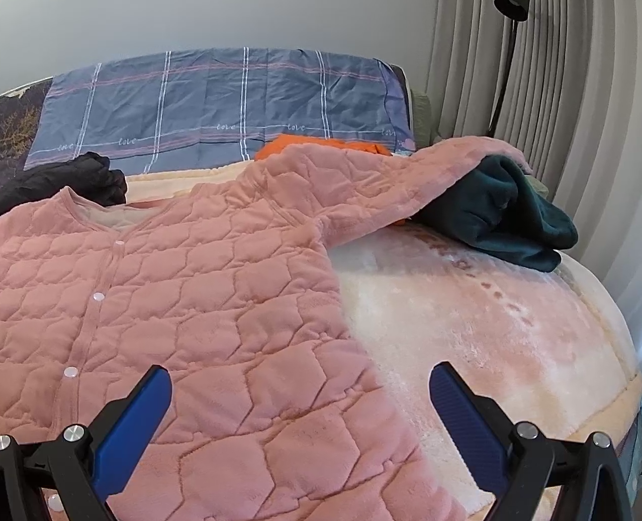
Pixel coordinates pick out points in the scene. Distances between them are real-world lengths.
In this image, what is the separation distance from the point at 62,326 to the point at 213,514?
0.21m

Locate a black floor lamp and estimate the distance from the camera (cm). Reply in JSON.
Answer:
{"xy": [508, 52], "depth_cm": 91.4}

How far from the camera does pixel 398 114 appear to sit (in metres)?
1.19

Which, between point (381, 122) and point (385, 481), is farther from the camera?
point (381, 122)

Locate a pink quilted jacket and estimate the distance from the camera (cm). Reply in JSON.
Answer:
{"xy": [186, 313], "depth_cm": 23.5}

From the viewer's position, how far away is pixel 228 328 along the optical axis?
22.6 cm

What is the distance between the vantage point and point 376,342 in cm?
25.1

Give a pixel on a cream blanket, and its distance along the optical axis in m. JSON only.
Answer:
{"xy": [482, 332], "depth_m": 0.268}

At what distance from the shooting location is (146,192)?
25.78 inches

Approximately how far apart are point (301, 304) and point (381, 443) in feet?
0.41

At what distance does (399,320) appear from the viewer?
0.28 metres

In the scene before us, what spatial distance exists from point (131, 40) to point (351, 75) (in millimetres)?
968

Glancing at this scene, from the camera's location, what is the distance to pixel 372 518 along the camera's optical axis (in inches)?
4.37

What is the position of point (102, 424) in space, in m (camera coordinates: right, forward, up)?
(-0.060, 0.061, -0.045)

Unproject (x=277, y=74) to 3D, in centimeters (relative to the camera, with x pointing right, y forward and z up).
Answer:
(-16.0, 105.1, 73.6)

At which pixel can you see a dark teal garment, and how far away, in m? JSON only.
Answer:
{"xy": [508, 217], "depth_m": 0.368}

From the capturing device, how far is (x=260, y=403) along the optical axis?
175 millimetres

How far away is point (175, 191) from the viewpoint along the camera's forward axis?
0.66m

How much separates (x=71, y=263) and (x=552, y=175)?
4.409 feet

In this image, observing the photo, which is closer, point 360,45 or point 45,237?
point 45,237

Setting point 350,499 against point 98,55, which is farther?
point 98,55
